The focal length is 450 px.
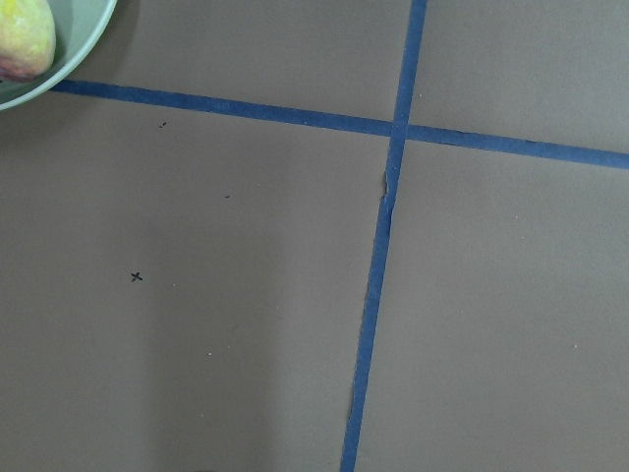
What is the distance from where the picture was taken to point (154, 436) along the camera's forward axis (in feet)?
1.075

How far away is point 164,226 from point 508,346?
0.836 feet

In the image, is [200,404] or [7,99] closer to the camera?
[7,99]

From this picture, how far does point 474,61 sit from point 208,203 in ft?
0.668

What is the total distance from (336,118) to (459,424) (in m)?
0.232

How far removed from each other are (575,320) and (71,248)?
14.02 inches

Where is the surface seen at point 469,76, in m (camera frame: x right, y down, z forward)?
(0.103, -0.106, 0.305)

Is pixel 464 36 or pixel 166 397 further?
pixel 166 397

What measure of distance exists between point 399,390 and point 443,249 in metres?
0.105

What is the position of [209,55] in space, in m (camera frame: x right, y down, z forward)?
(-0.072, -0.121, 0.307)

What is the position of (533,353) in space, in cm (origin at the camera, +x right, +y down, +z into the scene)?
(15.3, 8.4, 31.9)

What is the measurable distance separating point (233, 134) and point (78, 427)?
0.784 feet

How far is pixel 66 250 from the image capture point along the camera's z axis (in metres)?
0.318

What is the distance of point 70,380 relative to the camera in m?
0.326

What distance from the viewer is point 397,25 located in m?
0.304

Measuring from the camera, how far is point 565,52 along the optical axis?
0.303 m

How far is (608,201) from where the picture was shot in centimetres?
31.0

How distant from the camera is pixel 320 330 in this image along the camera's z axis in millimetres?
320

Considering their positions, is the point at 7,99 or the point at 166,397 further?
the point at 166,397

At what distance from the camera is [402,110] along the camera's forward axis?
308mm

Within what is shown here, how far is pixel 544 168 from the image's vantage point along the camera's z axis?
309 mm
